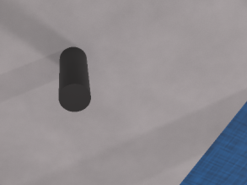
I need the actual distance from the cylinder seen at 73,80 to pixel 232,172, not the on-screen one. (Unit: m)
approx 0.239 metres
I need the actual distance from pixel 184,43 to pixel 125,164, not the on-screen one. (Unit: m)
approx 0.144 metres
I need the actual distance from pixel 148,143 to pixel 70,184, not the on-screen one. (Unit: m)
approx 0.097 metres
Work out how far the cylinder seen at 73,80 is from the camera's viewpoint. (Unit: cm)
Close to 30.7 centimetres.
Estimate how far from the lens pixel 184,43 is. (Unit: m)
Roughly 0.375 metres from the viewpoint.
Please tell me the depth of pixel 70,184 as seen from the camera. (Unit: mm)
Looks like 441 millimetres.
